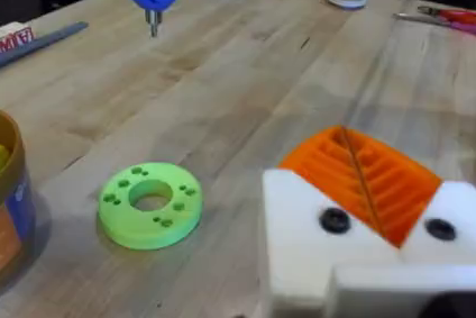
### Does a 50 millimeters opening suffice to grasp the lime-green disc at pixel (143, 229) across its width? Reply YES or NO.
NO.

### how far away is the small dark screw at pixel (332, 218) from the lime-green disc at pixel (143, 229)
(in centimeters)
About 24.7 centimeters.

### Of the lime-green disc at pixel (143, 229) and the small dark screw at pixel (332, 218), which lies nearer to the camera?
The small dark screw.

